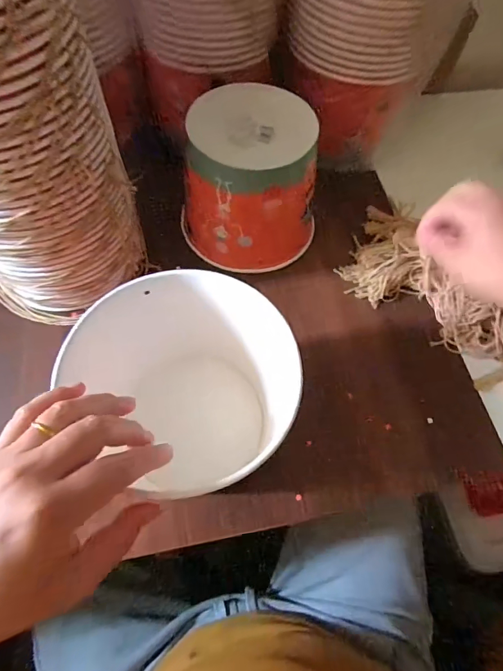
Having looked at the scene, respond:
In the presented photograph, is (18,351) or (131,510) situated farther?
(18,351)

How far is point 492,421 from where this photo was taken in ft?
1.340

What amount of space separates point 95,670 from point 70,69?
0.576 m

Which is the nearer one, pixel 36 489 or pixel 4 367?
pixel 36 489

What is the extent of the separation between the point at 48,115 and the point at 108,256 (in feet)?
0.473

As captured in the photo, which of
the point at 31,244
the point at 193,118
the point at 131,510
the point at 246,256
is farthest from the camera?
the point at 246,256

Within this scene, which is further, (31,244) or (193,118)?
(193,118)

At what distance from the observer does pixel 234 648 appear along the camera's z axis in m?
0.388

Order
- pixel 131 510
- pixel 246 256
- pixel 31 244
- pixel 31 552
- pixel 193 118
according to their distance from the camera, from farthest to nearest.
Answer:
pixel 246 256, pixel 193 118, pixel 31 244, pixel 131 510, pixel 31 552

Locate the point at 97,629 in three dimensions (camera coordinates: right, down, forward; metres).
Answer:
(-0.176, 0.336, 0.460)

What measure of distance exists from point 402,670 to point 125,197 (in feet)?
1.805

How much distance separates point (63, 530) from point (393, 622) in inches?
15.77

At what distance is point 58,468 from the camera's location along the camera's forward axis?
0.645 ft

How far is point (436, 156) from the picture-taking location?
0.694 meters

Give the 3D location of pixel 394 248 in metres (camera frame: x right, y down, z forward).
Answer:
(0.163, -0.099, 0.460)

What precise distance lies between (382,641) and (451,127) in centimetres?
73.9

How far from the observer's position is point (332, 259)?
0.489 metres

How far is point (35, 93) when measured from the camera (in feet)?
0.830

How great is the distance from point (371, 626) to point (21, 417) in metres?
0.425

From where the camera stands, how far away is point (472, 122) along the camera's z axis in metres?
0.664

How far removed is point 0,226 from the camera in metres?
0.324

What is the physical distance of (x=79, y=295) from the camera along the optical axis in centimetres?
41.9

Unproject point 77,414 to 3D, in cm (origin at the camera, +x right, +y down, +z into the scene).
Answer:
(-9.9, 4.5, 22.8)
